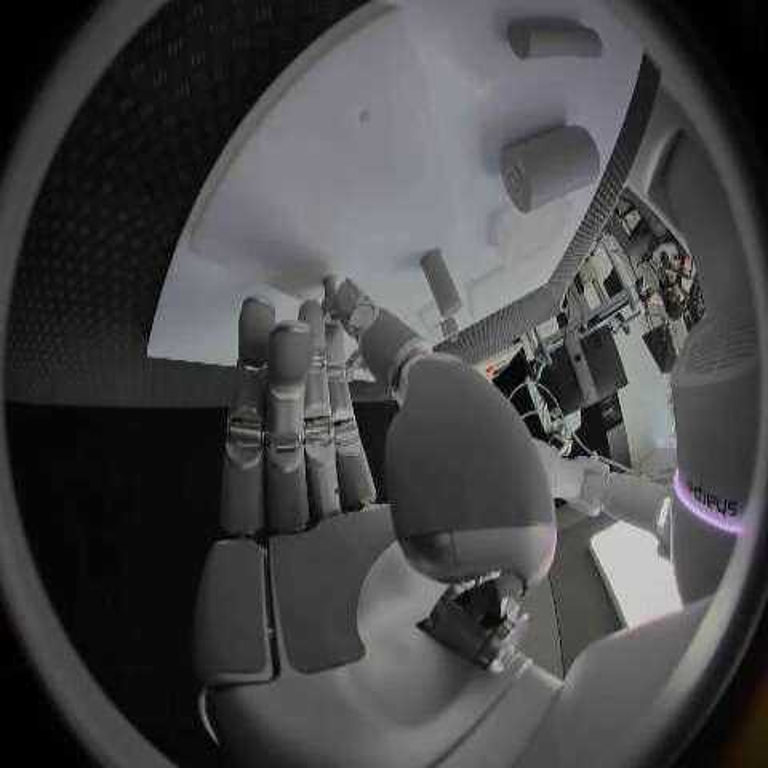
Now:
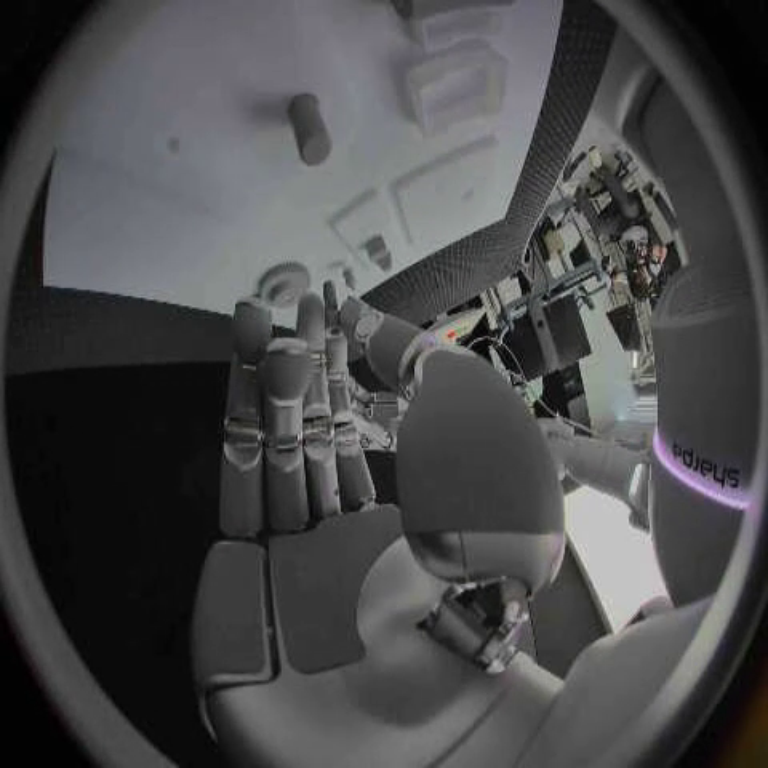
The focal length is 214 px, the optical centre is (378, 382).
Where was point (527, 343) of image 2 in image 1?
[564, 376]
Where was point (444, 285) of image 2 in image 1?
[491, 335]
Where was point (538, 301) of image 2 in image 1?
[575, 334]
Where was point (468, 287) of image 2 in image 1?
[511, 332]
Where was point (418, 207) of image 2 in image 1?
[483, 289]
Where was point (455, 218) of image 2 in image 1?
[509, 291]
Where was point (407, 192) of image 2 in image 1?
[477, 282]
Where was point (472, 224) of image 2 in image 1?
[522, 291]
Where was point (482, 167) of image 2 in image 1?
[536, 254]
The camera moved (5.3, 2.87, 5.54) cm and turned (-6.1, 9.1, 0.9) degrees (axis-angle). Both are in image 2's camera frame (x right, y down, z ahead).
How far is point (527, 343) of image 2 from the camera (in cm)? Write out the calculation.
Same point in image 1: (564, 376)
Lens distortion: too large to triangulate
Depth ≈ 107.0 cm
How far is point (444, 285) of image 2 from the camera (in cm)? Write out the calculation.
Same point in image 1: (491, 335)
Lens distortion: too large to triangulate
Depth ≈ 48.1 cm
